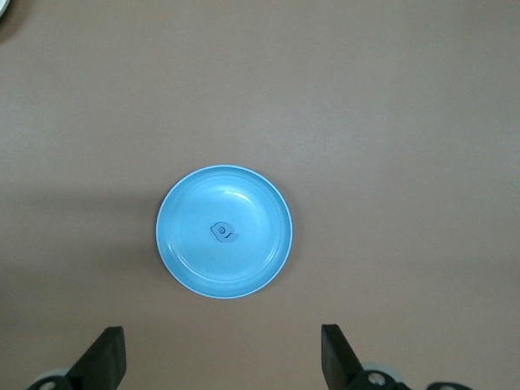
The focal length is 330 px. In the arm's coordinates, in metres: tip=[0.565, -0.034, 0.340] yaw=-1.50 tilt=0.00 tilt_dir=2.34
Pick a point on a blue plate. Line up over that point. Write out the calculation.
Blue plate: at (223, 224)
Where the gripper would land: (236, 222)
Offset right in the picture ≈ -0.019 m
Offset up in the picture ≈ -0.003 m
Picture right, in the arm's axes = (cos(yaw), sin(yaw)) = (cos(-1.50), sin(-1.50)) = (0.071, -0.997)
Picture up, in the arm's axes = (-sin(yaw), cos(yaw)) = (0.997, 0.071)
Move = offset right × picture right + offset up × picture up = -0.019 × (0.071, -0.997) + (-0.003) × (0.997, 0.071) = (-0.004, 0.019) m
Goal = tip + move = (0.565, -0.034) + (-0.004, 0.019) = (0.561, -0.015) m
Length of the move = √((-0.004)² + 0.019²) = 0.019 m
Lined up already (within 0.02 m)? 0.019 < 0.02, so yes
